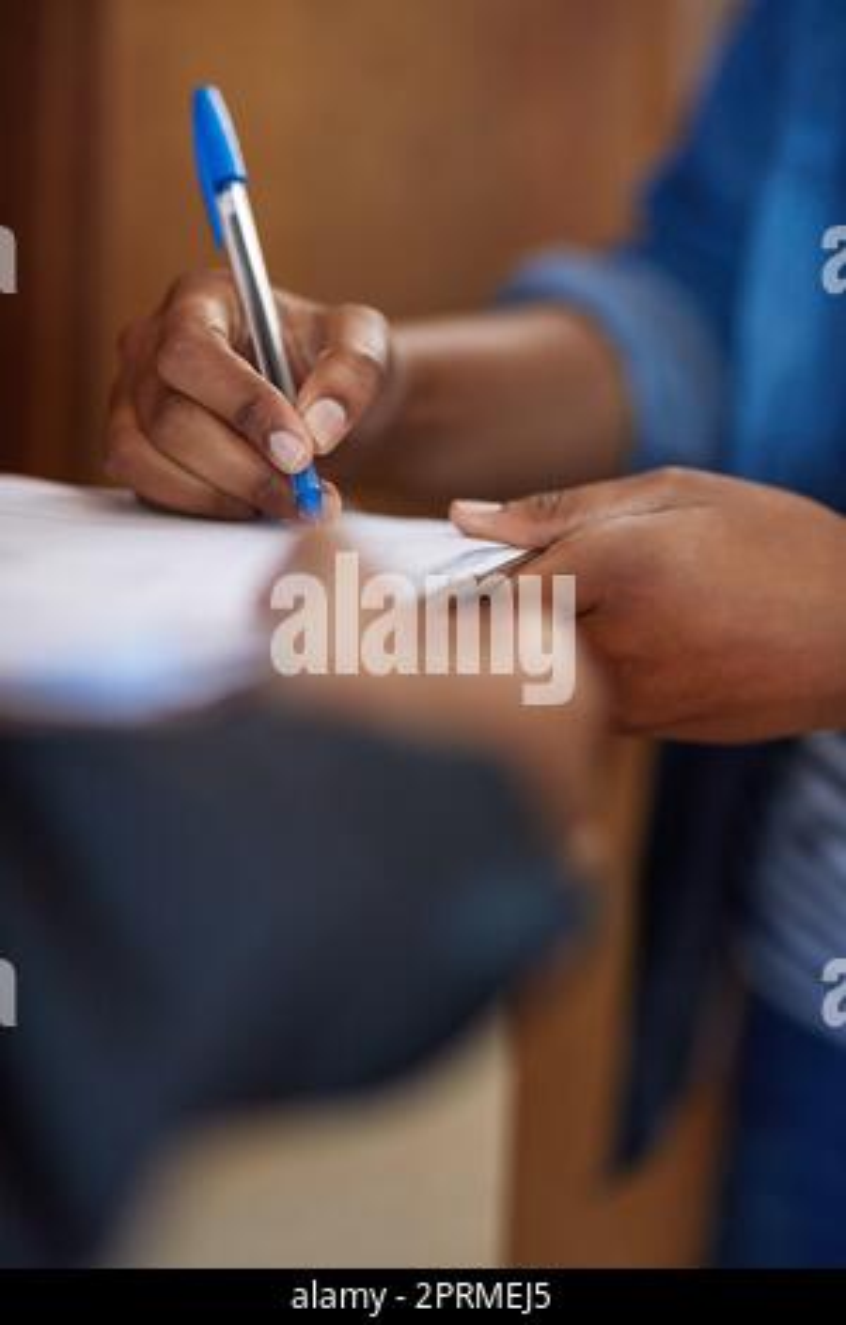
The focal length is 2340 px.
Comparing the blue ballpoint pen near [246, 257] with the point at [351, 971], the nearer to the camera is the point at [351, 971].
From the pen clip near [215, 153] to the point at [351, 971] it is 28.1 cm.
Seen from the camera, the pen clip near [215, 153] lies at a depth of 71.0 cm.
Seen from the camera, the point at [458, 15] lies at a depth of 85.3 cm.
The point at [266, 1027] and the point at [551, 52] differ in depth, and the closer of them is the point at [266, 1027].
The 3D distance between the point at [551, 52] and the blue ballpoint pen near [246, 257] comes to 24.1 cm.
